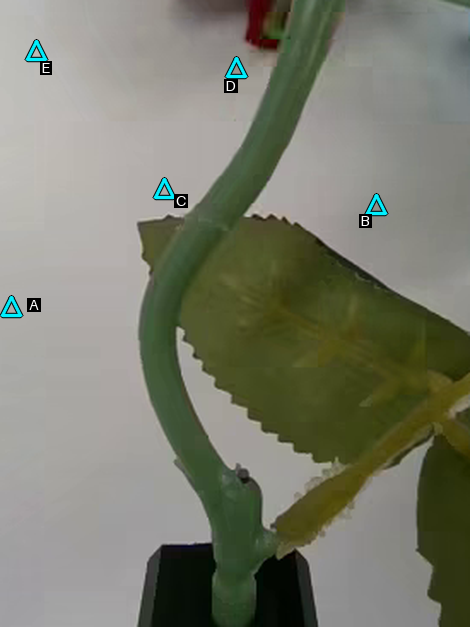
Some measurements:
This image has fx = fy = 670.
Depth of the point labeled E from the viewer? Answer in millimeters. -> That's 237 millimetres.
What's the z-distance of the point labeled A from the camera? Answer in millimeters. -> The camera is 249 millimetres from the point labeled A.
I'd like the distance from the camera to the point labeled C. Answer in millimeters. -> Depth: 245 millimetres.
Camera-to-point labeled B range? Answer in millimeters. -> 248 millimetres from the camera.
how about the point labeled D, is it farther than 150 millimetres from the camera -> yes
